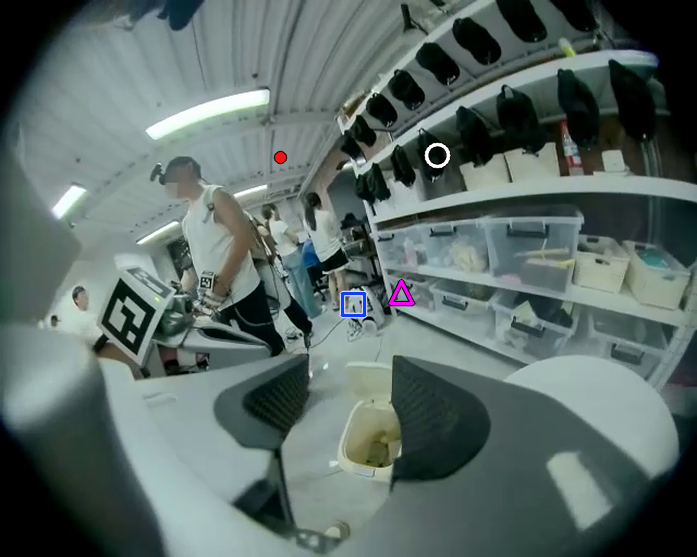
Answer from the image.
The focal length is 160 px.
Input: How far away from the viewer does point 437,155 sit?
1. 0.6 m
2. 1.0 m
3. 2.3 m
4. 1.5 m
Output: 1
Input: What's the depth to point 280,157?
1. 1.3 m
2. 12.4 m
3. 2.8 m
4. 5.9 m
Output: 3
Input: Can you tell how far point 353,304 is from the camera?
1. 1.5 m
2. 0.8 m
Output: 1
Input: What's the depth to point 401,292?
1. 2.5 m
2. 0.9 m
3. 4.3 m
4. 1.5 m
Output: 4
